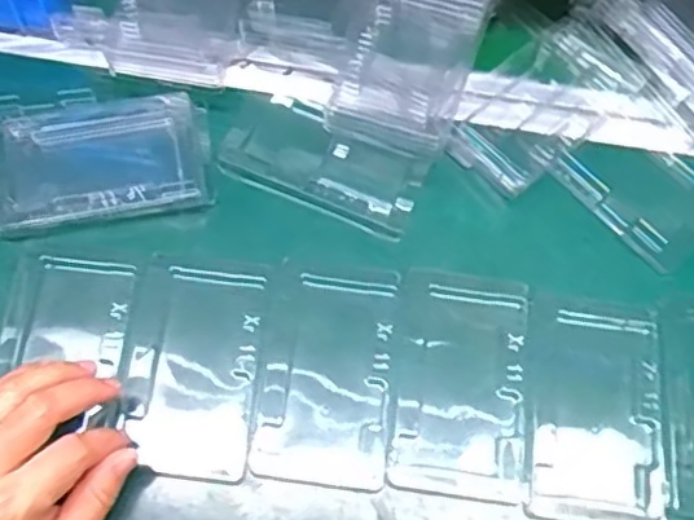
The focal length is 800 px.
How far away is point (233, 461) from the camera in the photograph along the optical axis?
444mm

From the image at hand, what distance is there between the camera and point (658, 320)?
1.602ft

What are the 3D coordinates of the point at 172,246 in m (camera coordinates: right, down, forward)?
(-0.108, -0.009, 0.487)

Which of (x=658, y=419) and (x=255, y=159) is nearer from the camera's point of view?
(x=658, y=419)

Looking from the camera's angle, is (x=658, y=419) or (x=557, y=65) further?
(x=557, y=65)

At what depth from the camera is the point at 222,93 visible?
51.9 cm

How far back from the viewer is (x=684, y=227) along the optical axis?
0.515 m

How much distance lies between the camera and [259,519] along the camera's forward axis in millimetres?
435

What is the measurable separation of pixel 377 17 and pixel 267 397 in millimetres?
251

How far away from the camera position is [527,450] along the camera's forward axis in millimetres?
456

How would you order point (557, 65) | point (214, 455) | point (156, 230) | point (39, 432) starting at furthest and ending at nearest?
point (557, 65) > point (156, 230) > point (214, 455) > point (39, 432)

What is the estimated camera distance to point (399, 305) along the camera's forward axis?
1.568 feet

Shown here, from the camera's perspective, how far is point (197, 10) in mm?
533

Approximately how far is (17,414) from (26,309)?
4.11 inches

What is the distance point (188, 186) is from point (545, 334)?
23.3cm

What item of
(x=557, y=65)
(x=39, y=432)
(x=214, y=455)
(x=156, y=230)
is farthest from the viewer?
(x=557, y=65)

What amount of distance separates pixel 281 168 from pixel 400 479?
0.675 feet

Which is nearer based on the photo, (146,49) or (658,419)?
(658,419)

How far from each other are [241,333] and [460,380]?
12.9 centimetres

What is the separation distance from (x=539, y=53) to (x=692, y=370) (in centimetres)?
22.7

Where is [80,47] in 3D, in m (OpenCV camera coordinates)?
(-0.184, -0.147, 0.535)

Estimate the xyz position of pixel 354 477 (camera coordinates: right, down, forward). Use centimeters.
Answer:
(0.3, 12.0, 44.6)

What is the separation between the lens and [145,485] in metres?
0.439
